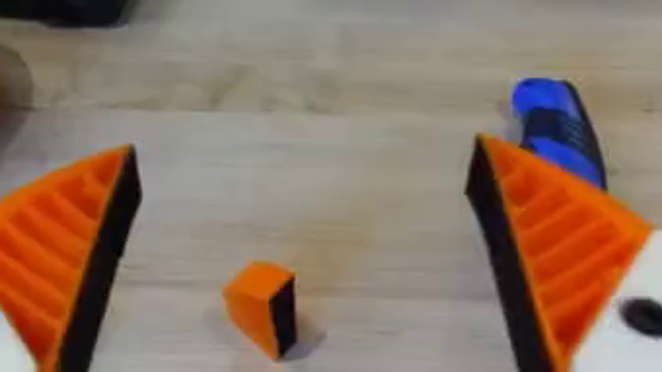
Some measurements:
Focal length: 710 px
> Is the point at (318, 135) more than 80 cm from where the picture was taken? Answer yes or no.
no
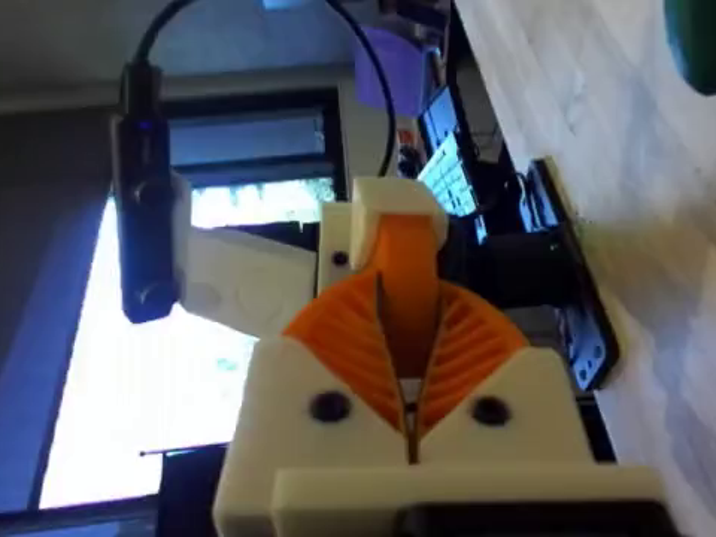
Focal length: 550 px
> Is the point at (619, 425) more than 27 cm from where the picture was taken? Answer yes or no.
yes
